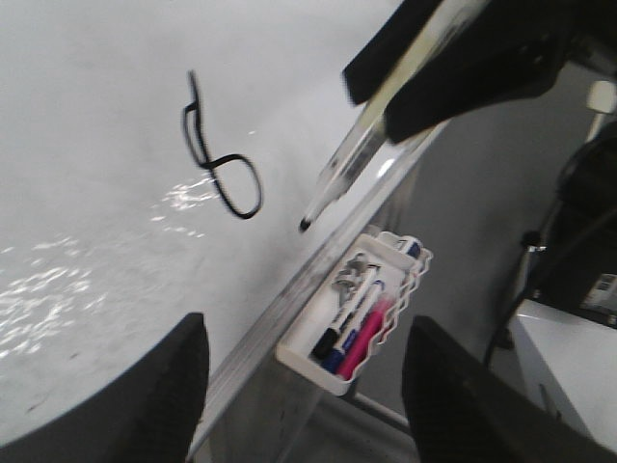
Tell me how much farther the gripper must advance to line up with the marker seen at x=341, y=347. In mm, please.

Estimated 310 millimeters.

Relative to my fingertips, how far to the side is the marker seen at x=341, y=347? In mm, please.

38 millimeters right, roughly.

